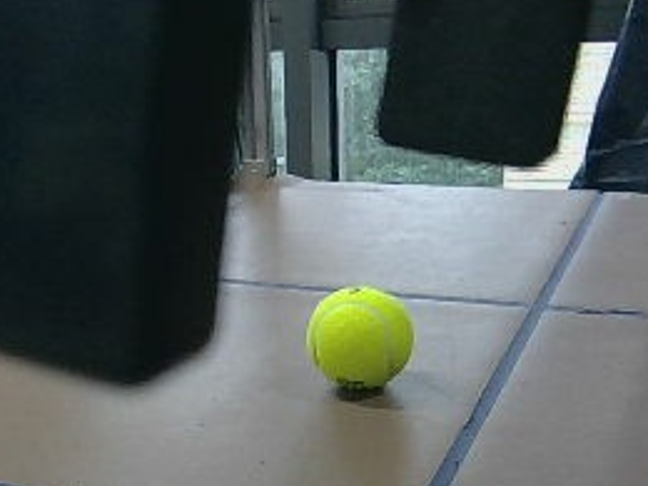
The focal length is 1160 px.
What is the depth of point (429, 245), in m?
1.078
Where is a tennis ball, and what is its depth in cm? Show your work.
Position in the image: (360, 327)
Opposite edges: (307, 338), (412, 338)
Span in pixels = 412 - 307 = 105 px
Actual span ≈ 6.6 cm
Distance = focal length * actual span / span in pixels = 1160 * 6.6 / 105 = 72.9 cm
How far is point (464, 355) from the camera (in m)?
0.805
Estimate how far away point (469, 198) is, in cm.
125.2
